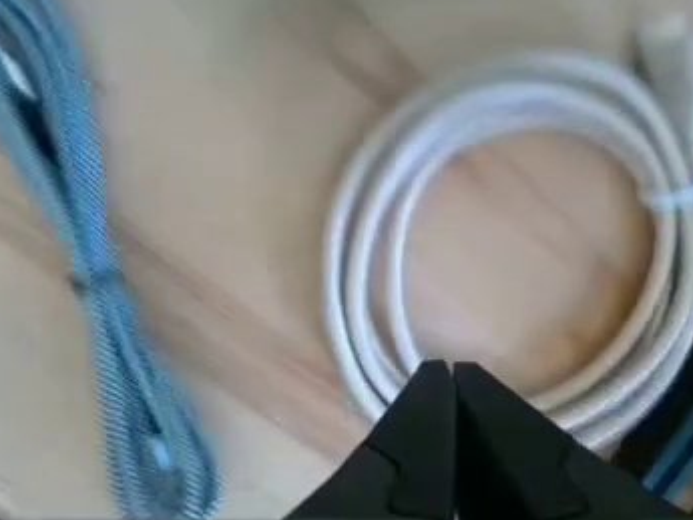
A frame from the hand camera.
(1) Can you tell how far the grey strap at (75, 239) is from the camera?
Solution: 17.9 centimeters
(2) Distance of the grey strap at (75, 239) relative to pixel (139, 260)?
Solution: 1.9 centimeters
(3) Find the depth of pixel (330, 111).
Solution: 19.8 centimeters
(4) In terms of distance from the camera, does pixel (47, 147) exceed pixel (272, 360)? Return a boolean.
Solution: False
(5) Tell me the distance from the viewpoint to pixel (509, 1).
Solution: 20.6 centimeters
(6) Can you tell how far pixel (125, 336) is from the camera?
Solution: 18.6 centimeters
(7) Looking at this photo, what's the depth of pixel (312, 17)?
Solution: 19.3 centimeters
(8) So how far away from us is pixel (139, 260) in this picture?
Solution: 19.2 centimeters
